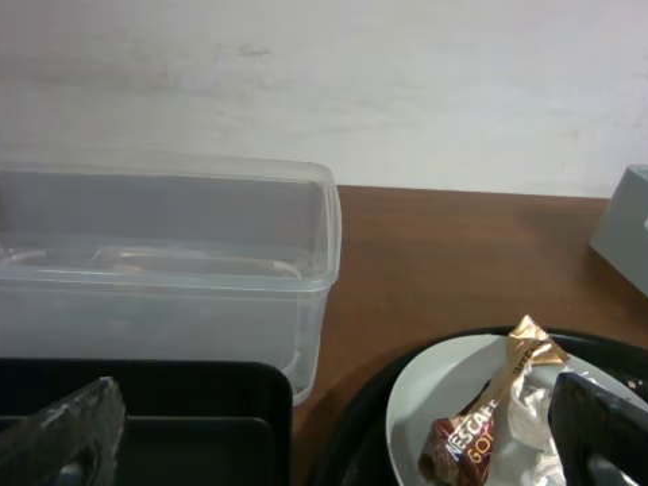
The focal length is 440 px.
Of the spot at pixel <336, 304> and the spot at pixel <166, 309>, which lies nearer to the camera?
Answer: the spot at pixel <166, 309>
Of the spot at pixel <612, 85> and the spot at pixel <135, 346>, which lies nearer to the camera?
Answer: the spot at pixel <135, 346>
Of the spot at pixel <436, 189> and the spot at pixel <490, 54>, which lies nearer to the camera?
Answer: the spot at pixel <490, 54>
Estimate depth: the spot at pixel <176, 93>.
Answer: 55.6 centimetres
